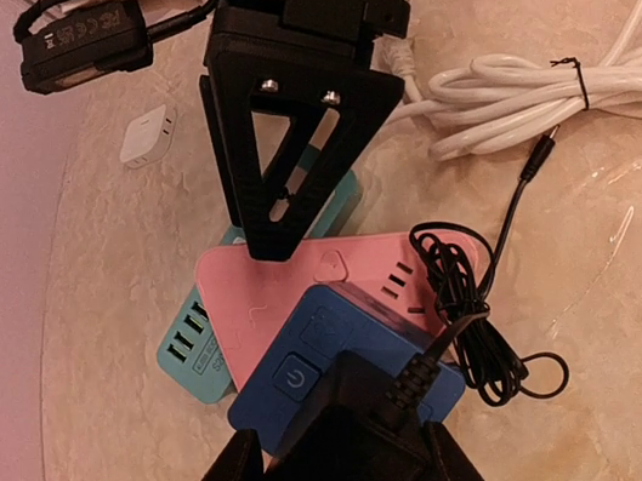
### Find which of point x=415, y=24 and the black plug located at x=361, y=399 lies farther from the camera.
Point x=415, y=24.

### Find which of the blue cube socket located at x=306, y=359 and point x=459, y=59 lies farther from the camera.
Point x=459, y=59.

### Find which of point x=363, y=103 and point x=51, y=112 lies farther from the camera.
Point x=51, y=112.

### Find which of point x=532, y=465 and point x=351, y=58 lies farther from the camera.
Point x=532, y=465.

